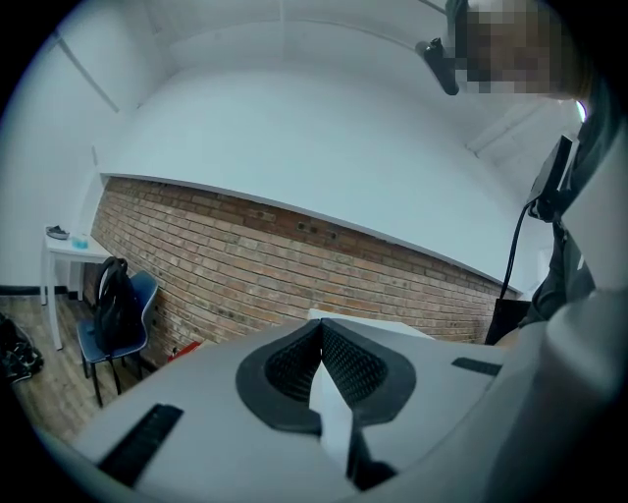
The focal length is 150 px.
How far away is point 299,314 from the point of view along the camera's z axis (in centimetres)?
77.8

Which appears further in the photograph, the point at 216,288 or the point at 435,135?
the point at 435,135

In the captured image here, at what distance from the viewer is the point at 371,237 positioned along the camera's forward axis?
890 millimetres

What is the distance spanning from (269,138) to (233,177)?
1.086ft

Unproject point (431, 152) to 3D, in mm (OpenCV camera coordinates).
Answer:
(958, -806, 921)

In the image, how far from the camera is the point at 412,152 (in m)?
0.883

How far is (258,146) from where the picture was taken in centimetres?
73.2

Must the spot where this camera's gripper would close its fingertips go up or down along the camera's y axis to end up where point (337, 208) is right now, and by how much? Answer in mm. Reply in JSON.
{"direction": "up", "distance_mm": 263}

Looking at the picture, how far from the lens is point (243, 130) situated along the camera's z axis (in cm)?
73.5

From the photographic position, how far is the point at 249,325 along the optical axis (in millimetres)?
734

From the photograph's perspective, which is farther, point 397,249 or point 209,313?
point 397,249

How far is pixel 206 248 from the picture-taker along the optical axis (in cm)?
76.0

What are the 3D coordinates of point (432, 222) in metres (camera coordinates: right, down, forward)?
(0.766, -0.178, 0.828)

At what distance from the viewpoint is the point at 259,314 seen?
75.0 centimetres

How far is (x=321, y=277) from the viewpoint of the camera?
0.821m

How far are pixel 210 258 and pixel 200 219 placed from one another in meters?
0.262

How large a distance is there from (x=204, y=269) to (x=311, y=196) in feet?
2.413

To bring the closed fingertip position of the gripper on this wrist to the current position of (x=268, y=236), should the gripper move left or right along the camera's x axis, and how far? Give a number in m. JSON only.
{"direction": "left", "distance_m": 0.279}

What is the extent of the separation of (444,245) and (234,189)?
1.341m

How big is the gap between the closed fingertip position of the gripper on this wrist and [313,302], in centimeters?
72.8

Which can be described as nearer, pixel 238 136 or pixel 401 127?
pixel 238 136

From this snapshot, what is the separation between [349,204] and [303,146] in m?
0.442

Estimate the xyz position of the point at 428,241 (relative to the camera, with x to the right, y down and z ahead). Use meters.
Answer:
(0.705, -0.052, 0.805)

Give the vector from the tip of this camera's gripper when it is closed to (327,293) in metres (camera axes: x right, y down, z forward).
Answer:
(0.054, 0.193, 0.703)

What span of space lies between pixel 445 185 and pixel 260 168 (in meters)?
1.341
